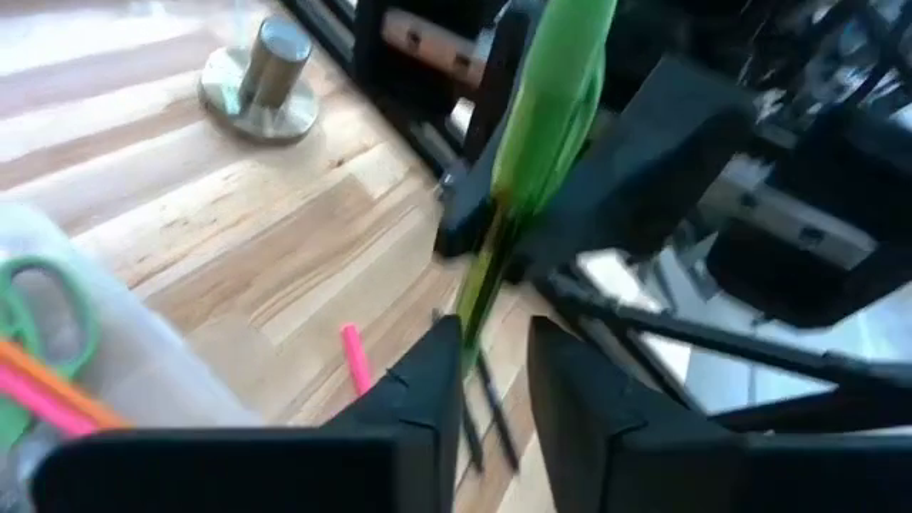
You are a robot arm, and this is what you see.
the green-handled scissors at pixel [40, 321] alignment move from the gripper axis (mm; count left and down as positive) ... 246, 64
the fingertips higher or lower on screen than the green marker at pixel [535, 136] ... lower
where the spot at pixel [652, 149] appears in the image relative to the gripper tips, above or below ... above
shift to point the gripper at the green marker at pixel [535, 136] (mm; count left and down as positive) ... -4, -48
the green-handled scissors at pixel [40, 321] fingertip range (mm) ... 286
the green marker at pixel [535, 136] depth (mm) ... 89
